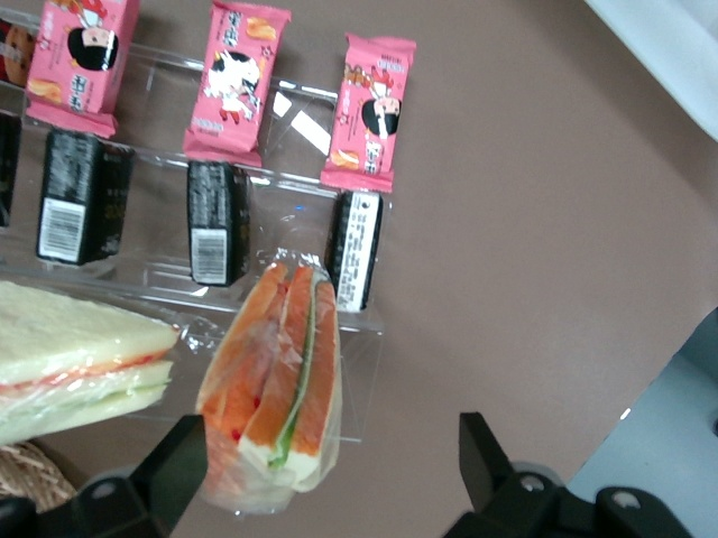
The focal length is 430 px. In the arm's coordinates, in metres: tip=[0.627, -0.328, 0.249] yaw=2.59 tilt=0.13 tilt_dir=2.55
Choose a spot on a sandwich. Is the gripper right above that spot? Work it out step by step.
Sandwich: pixel (281, 380)
Going straight down, the gripper lands at: (334, 399)
Error right in the image ≈ -0.021 m
Error up in the image ≈ 0.006 m
Image right, in the arm's axes = (cos(yaw), sin(yaw)) = (cos(2.59), sin(2.59)) = (-0.852, 0.524)
Image up, in the arm's axes = (-sin(yaw), cos(yaw)) = (-0.524, -0.852)
Move = error right × image right + error up × image up = -0.021 × (-0.852, 0.524) + 0.006 × (-0.524, -0.852) = (0.015, -0.016) m
Goal = tip + move = (0.627, -0.328) + (0.015, -0.016) = (0.642, -0.344) m
Length of the move = √(0.015² + (-0.016)²) = 0.022 m
Lined up (within 0.02 m)? 0.022 ≥ 0.02, so no
